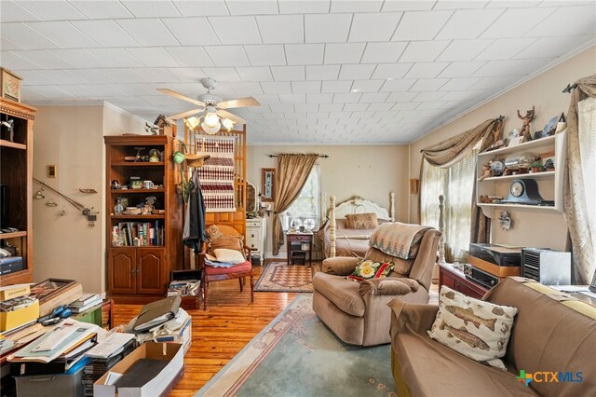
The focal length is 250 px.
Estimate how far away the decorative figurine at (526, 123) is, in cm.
249.0
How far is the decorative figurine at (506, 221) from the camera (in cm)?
282.4
